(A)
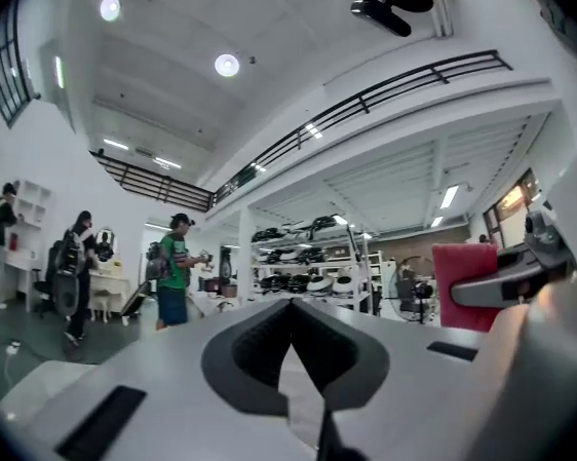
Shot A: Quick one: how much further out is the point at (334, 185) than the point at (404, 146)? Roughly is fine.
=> ~1.4 m.
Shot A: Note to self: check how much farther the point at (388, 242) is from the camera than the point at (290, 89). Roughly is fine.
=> ~2.3 m.
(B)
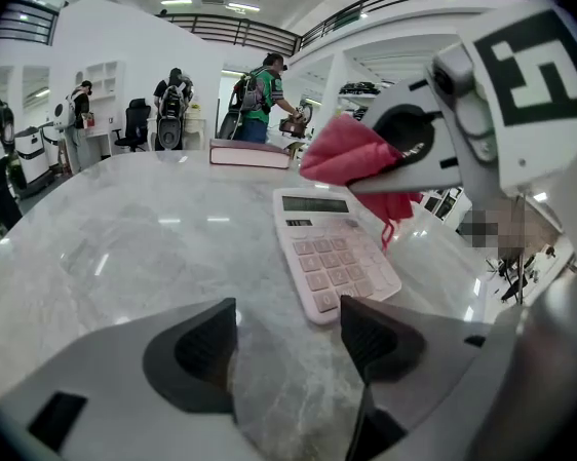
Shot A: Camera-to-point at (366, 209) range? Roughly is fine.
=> ~3.8 m.
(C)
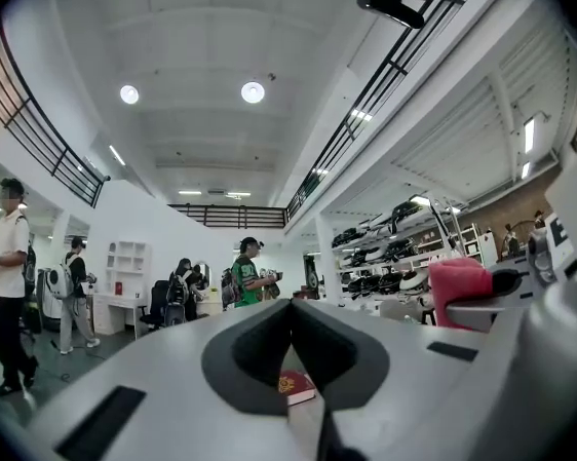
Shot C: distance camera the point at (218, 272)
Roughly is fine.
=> ~3.0 m.
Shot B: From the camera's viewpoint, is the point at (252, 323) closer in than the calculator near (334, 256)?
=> Yes.
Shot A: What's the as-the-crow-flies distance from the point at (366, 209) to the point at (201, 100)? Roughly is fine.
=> ~5.7 m.
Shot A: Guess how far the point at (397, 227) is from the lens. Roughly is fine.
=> ~5.0 m.
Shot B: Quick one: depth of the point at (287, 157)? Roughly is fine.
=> ~0.4 m.
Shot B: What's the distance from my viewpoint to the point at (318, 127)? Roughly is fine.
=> ~2.3 m.
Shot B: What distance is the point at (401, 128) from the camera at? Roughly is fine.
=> ~0.1 m.
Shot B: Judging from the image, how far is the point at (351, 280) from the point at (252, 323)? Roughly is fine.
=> ~0.1 m.
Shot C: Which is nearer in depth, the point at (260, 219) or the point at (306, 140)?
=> The point at (306, 140).
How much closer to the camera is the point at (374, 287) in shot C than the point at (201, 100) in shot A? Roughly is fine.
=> 1.4 m.
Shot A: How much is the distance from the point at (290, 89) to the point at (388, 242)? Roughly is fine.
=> ~6.0 m.
